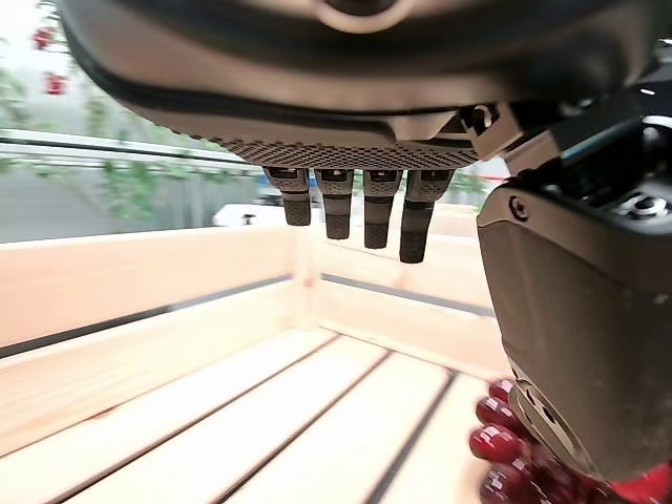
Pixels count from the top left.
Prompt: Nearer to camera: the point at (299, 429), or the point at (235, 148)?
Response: point at (235, 148)

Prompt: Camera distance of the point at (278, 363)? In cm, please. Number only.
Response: 32.5

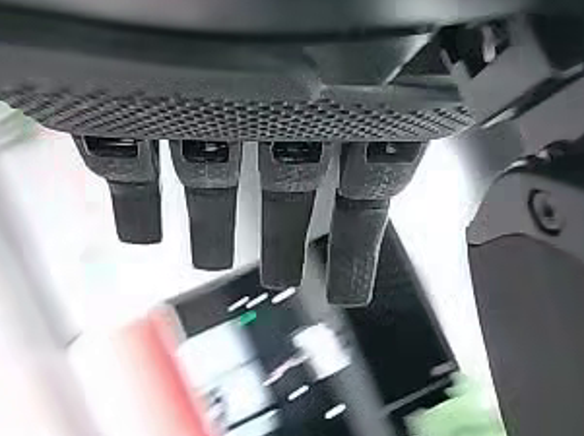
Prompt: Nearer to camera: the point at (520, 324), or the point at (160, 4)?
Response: point at (160, 4)

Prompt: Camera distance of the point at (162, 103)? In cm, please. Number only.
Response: 7.4

